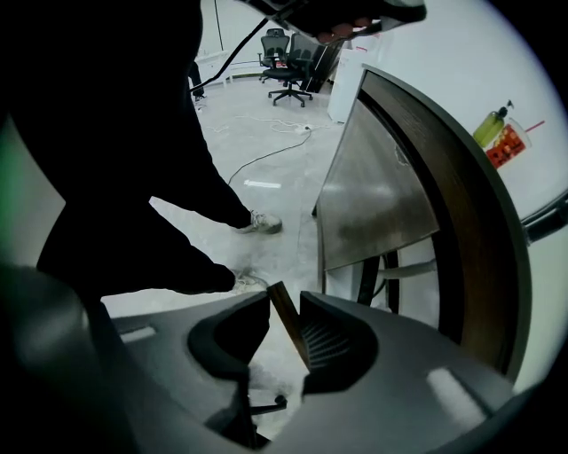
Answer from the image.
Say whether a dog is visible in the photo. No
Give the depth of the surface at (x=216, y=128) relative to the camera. Approximately 51.9 inches.
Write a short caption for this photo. Gripper's view of an office floor
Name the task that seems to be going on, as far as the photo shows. Gripping a thin brown object
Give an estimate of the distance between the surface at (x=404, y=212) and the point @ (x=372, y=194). Around 4.0 inches.
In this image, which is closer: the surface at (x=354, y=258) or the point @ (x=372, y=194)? The point @ (x=372, y=194).
